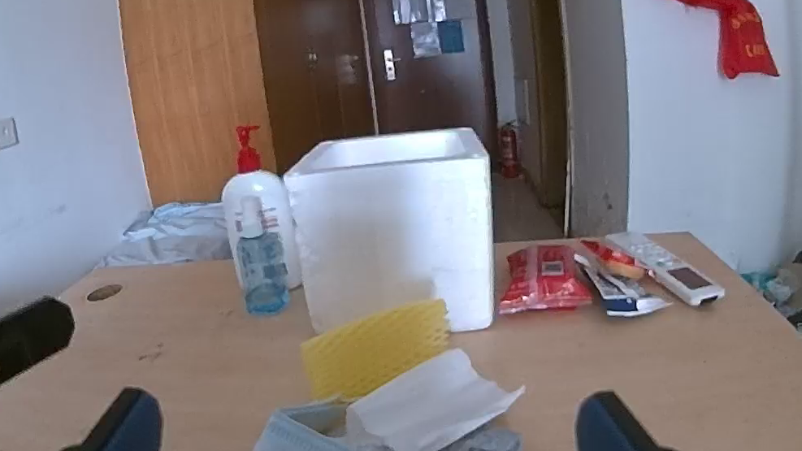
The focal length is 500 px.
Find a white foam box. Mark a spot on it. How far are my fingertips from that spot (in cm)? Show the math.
Where the fingertips would meet: pixel (372, 386), depth ≈ 12.9 cm
White foam box: pixel (396, 212), depth ≈ 40.8 cm
Forward = object depth − fingertip depth = 40.8 − 12.9 = 27.9 cm
Right of the fingertips ≈ 2.2 cm
Down from the fingertips ≈ -6.7 cm
Distance = √(forward² + right² + down²) = √(27.9² + 2.2² + (-6.7)²) = 28.8 cm
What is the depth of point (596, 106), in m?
1.79
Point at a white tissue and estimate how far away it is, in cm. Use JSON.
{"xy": [440, 399], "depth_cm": 31.2}
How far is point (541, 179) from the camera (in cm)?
302.3
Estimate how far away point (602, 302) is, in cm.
41.7
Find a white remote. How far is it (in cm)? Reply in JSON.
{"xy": [661, 263], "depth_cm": 47.2}
